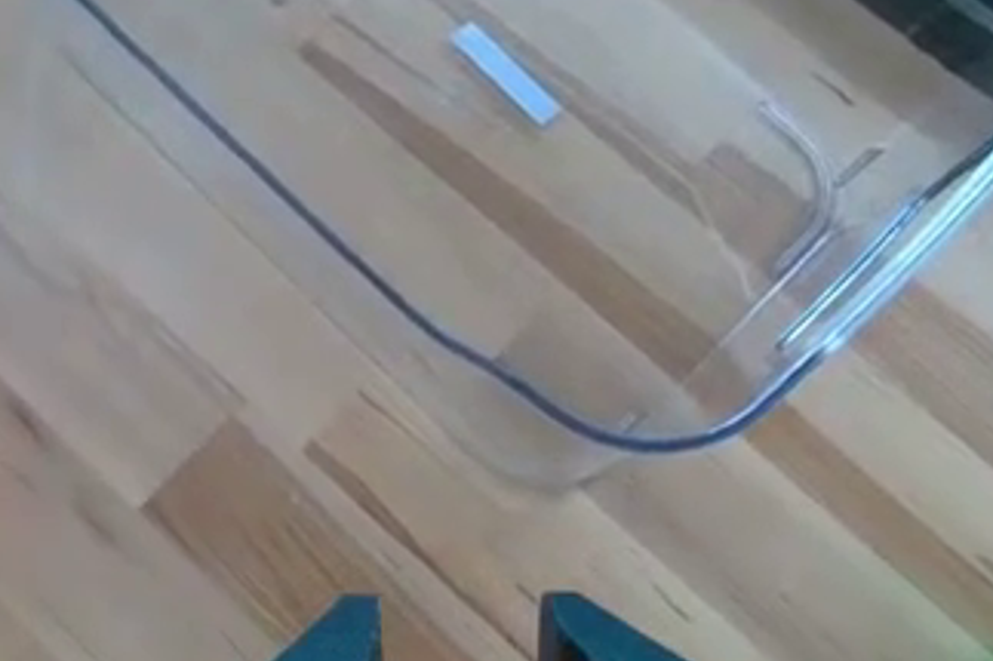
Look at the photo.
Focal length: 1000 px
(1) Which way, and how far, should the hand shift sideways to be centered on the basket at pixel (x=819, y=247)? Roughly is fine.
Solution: right by 12 cm
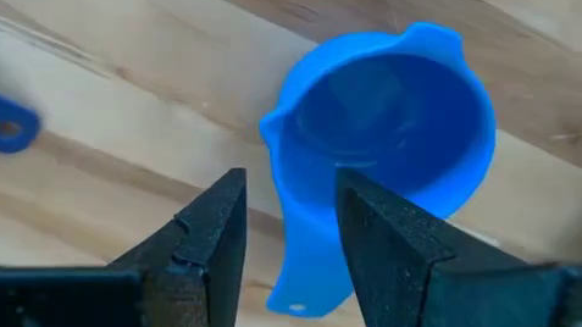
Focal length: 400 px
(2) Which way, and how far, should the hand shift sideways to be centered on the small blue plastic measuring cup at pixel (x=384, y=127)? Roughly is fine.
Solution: right by 5 cm
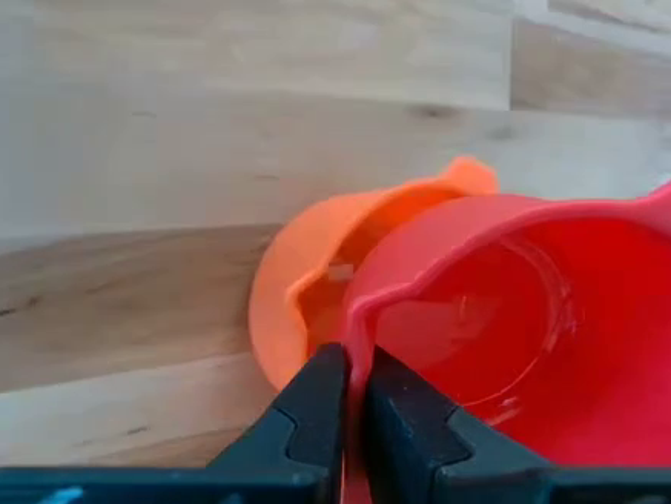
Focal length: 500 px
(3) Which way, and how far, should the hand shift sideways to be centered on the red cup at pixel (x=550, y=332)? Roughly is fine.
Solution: right by 6 cm
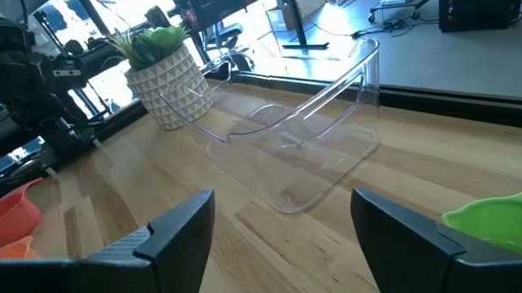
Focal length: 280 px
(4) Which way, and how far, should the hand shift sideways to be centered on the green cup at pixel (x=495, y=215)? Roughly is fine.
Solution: right by 14 cm
